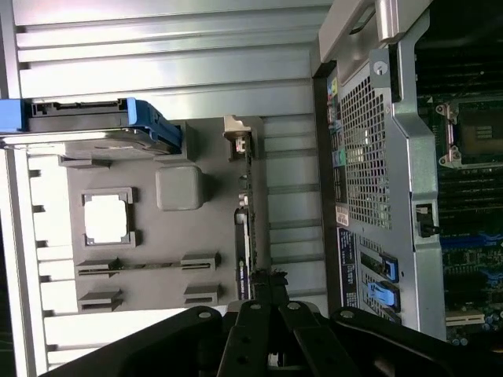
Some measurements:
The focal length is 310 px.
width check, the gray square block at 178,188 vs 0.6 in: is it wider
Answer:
Yes
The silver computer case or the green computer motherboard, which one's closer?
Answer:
silver computer case
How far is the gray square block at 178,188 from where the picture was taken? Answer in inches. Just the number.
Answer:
7.9
